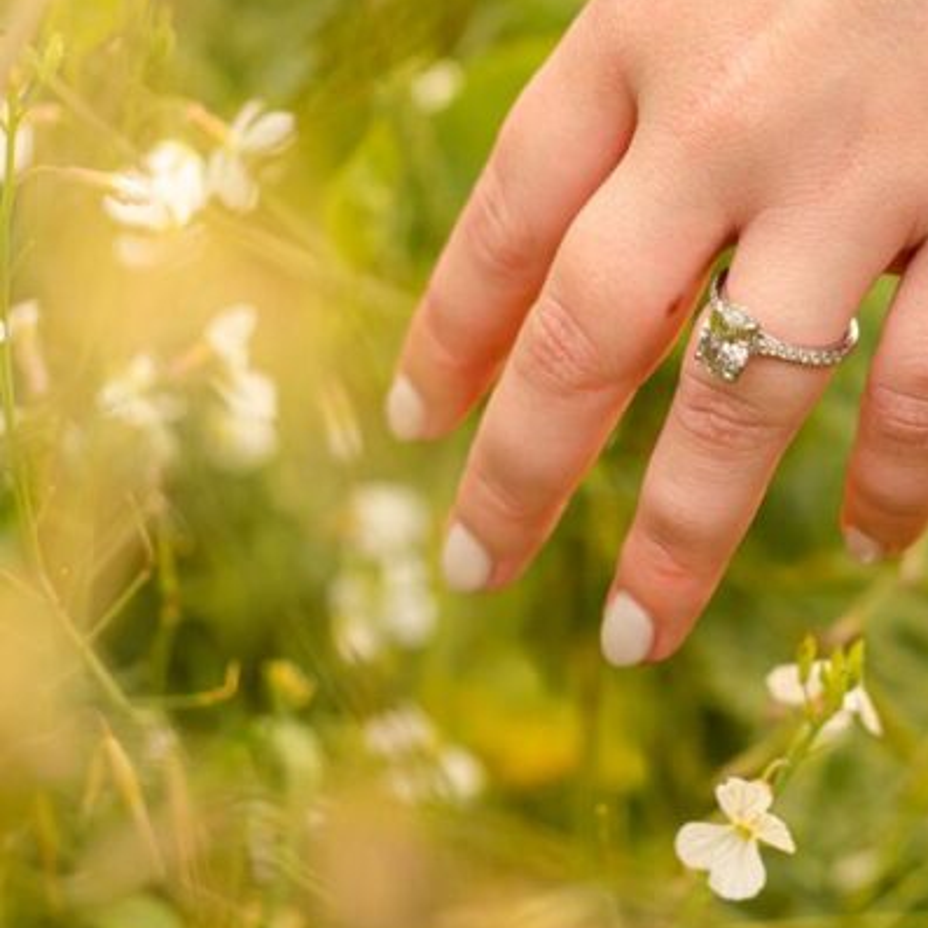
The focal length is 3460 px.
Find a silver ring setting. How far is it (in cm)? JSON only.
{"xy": [756, 342], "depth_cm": 53.5}
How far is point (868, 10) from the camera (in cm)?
50.8
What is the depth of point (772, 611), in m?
0.731
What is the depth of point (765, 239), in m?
0.530
